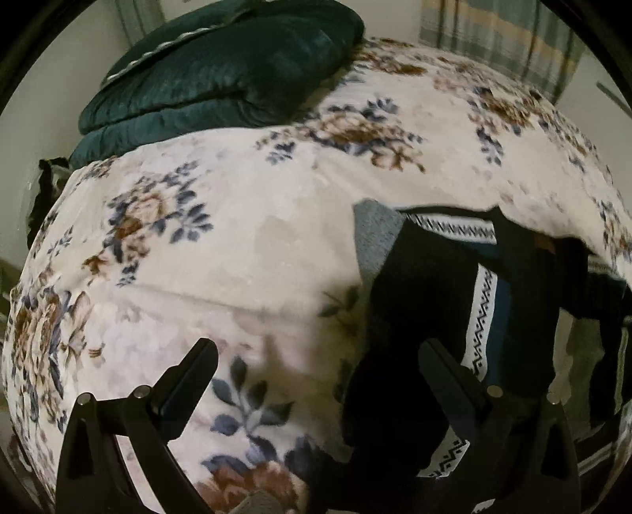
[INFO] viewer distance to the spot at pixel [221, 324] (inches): 7
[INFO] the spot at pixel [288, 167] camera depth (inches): 10
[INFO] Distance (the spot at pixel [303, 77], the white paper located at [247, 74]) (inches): not in frame
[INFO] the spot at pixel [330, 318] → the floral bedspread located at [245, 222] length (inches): 5
